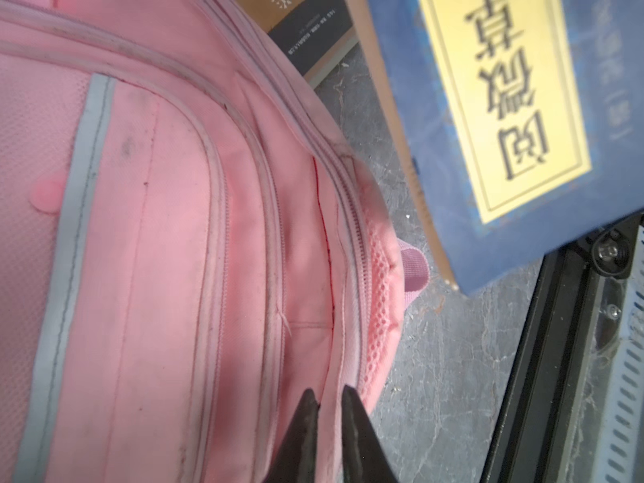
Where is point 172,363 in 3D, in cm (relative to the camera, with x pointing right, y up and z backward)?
(-6.5, -5.0, -12.0)

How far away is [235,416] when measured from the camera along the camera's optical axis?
123mm

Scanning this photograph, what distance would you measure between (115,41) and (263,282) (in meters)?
0.142

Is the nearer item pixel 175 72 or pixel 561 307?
pixel 175 72

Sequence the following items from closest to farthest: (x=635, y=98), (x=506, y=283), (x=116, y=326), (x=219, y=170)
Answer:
(x=635, y=98)
(x=116, y=326)
(x=219, y=170)
(x=506, y=283)

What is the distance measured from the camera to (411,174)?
0.070 meters

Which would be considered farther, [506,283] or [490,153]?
[506,283]

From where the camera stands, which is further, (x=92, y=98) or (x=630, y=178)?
(x=92, y=98)

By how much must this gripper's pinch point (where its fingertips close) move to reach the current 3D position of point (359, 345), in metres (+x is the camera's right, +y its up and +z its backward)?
(0.014, 0.011, -0.021)

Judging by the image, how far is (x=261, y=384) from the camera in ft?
0.419

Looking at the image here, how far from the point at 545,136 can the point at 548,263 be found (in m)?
0.228

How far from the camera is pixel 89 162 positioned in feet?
0.425

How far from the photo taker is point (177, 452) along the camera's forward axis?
0.374 feet

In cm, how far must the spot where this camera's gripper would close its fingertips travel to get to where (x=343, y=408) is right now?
1.4

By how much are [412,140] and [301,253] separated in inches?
3.59

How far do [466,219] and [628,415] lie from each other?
30.6 centimetres

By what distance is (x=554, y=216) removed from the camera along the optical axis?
6.9 centimetres

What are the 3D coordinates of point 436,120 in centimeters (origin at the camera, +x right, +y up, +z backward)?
(2.8, 2.7, -6.4)

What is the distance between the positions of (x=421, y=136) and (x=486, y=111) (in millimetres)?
16

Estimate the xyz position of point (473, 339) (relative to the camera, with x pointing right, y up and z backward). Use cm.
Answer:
(11.8, -7.1, -20.4)

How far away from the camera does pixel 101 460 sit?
4.32 inches

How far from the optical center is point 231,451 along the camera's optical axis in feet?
0.394

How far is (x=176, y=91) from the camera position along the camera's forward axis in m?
0.152

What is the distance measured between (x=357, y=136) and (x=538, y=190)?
0.163m

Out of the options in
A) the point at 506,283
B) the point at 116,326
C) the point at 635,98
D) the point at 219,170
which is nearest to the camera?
the point at 635,98

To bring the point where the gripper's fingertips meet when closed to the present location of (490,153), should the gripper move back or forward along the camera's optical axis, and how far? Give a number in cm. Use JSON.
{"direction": "back", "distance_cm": 2.8}

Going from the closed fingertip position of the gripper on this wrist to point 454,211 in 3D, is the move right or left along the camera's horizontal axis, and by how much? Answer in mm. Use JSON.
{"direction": "right", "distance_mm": 31}
